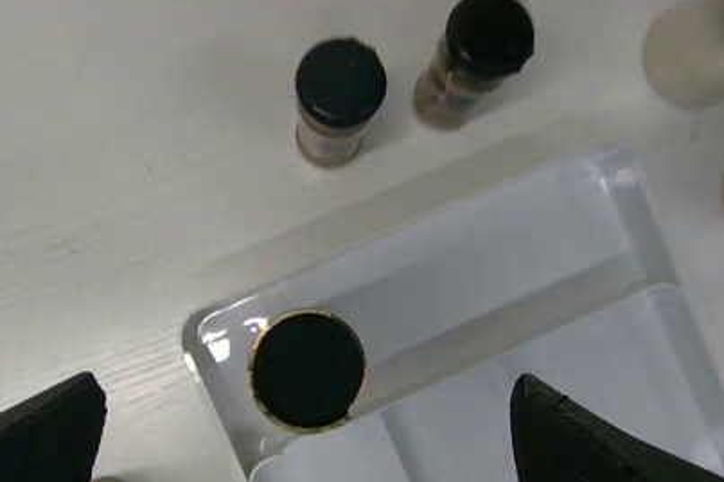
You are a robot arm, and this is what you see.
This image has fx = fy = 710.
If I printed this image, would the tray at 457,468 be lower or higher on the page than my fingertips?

lower

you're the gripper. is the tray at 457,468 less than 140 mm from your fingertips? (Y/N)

N

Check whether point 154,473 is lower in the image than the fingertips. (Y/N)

Y

